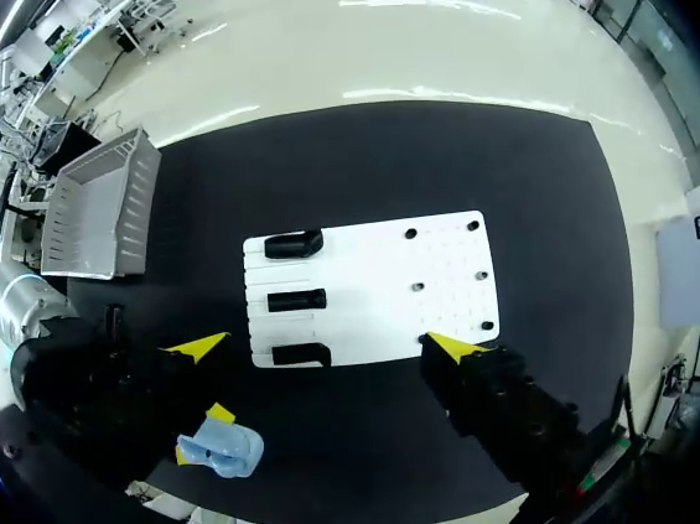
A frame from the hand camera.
(1) Across, is the white board @ x=388, y=273 bigger than 10 inches?
A: No
B: Yes
Solution: A
(2) How much distance separates the camera from the case @ x=221, y=451?
A: 10.6 inches
B: 3.4 inches
C: 18.5 inches
D: 6.0 inches
Solution: B
